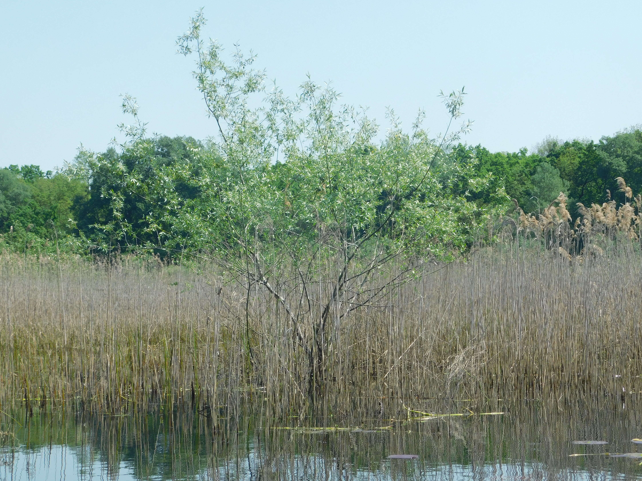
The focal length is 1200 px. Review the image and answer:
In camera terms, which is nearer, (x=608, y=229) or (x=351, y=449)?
(x=351, y=449)

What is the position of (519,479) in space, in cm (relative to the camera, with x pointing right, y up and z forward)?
(119, -143, 716)

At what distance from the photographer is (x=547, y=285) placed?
13.1 meters

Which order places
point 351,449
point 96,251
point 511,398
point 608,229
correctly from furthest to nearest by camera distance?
point 96,251 > point 608,229 > point 511,398 > point 351,449

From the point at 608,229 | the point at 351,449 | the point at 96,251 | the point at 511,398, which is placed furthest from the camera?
the point at 96,251

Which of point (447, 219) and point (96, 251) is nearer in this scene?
point (447, 219)

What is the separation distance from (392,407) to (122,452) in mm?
2944

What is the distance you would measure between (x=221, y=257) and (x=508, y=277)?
126 inches

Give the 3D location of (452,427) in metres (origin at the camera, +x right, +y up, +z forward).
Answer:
(1.07, -1.52, 9.76)

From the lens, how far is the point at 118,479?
7.60 m

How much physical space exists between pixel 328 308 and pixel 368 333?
54cm

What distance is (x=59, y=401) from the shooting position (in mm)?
11667

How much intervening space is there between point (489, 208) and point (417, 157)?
3.55m

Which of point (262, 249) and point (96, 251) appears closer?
point (262, 249)

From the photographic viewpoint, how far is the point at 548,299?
12.9 metres

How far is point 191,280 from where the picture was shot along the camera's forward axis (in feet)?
50.6

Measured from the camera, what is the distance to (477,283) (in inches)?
535

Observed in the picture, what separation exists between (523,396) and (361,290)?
2.12 metres

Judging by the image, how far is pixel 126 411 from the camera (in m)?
11.2

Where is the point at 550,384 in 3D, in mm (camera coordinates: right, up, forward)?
(2329, -1467, 12190)

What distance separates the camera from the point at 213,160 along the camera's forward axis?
521 inches

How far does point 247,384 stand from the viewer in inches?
520

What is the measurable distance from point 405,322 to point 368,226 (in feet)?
4.03
